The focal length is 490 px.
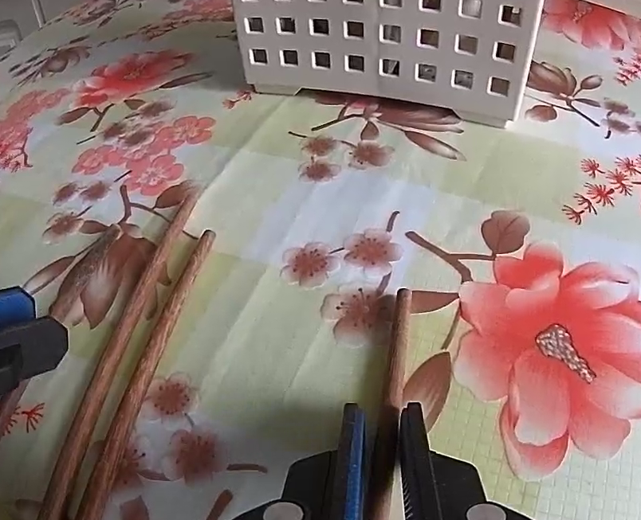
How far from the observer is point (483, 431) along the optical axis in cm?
12.5

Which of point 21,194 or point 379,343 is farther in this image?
point 21,194

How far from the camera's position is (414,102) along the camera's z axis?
0.237m

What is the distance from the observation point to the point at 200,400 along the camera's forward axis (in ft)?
0.455

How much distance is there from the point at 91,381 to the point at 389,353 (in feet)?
0.309

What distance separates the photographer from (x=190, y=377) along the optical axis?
0.144 metres

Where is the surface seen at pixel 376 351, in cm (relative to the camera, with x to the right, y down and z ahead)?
(1.7, 2.7, 14.5)

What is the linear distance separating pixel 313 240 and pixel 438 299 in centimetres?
5.0

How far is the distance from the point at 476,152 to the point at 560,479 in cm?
14.4

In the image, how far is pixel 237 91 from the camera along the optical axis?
260mm

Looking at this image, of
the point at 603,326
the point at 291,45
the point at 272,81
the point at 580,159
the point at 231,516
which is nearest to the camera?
the point at 231,516

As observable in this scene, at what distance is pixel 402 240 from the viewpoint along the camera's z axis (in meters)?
0.174

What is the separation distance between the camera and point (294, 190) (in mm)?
198

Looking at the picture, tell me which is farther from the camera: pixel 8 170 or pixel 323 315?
pixel 8 170

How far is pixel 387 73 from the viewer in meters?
0.221

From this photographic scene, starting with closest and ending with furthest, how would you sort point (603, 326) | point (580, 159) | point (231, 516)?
1. point (231, 516)
2. point (603, 326)
3. point (580, 159)

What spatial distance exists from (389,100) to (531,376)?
159 mm

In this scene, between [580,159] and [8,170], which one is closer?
[580,159]

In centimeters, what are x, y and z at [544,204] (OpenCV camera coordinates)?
(8.9, -2.4, 18.3)

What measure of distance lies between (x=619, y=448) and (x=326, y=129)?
18.0 cm

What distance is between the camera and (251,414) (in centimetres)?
13.5

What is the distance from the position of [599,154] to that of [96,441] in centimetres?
24.0

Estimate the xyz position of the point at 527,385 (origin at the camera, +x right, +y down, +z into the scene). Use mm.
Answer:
(61, 37, 133)
